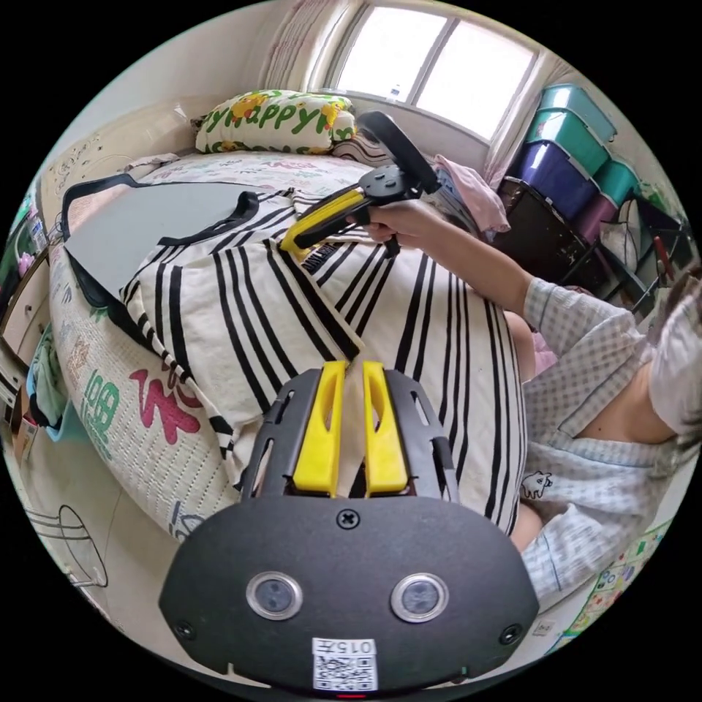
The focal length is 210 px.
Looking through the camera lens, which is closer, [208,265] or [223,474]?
[223,474]

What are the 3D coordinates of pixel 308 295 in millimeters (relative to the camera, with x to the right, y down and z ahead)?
(-52, -72, 226)

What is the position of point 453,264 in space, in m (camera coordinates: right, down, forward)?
(0.161, -0.151, 0.290)

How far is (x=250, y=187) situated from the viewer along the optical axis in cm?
39.5

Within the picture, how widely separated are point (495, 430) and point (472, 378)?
7.3 cm

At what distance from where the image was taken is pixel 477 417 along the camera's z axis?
21.3 cm

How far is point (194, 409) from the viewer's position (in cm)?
15.2

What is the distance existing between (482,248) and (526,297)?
0.443 ft

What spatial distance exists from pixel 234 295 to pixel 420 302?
24.6cm

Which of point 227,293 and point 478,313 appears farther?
point 478,313

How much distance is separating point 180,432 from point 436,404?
25.5cm

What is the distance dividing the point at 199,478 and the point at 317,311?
0.201 metres

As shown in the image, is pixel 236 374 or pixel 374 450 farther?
pixel 236 374

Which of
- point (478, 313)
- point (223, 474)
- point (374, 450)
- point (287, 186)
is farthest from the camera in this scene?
point (287, 186)

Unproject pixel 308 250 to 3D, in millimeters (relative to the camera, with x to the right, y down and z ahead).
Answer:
(-64, -154, 268)

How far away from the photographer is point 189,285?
0.184 m

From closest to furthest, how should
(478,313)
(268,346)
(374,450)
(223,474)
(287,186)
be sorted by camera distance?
1. (374,450)
2. (223,474)
3. (268,346)
4. (478,313)
5. (287,186)

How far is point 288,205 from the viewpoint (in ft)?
1.121

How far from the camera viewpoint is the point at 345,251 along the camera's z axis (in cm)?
29.8

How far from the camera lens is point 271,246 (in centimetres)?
23.8

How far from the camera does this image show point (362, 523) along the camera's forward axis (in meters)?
0.044

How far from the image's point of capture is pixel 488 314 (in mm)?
337

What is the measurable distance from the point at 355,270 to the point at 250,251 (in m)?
0.147
